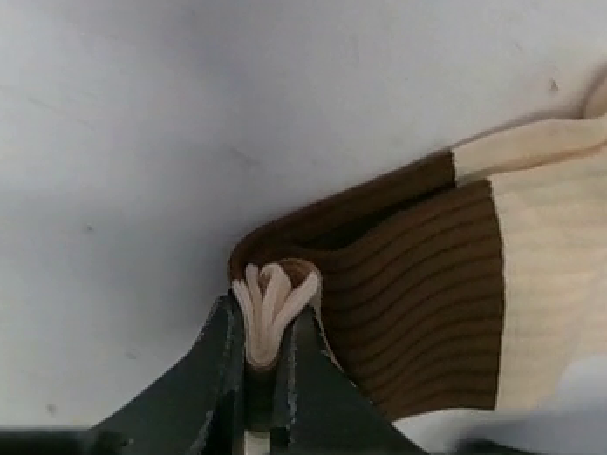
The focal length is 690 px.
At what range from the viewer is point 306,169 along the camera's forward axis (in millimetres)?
153

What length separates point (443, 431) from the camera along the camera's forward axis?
22.1 centimetres

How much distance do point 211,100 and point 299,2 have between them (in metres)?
0.026

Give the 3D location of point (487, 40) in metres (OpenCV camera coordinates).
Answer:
(0.041, -0.041, 0.151)

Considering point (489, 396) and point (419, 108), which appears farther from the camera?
point (489, 396)

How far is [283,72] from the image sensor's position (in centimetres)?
13.9

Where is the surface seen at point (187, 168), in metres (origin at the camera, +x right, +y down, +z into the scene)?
(-0.024, -0.012, 0.143)

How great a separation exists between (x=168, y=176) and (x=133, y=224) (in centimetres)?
1.3

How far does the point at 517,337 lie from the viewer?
0.186 metres

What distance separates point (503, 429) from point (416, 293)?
0.090 m

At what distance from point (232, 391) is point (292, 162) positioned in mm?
69

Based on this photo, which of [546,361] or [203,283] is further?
[546,361]

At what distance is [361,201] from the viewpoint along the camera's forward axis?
0.160m

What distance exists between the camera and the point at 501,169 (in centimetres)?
16.7

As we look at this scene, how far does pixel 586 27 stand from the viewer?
15.7 cm

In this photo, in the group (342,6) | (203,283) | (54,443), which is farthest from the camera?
(203,283)

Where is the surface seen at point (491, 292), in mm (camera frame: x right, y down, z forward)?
(49, 17, 177)

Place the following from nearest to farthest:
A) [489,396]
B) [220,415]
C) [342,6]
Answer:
1. [220,415]
2. [342,6]
3. [489,396]

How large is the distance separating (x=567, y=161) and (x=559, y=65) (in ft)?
0.076

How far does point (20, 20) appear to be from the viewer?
118mm

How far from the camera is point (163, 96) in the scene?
0.438ft

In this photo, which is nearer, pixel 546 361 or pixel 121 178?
pixel 121 178

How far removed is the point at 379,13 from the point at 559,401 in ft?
0.519
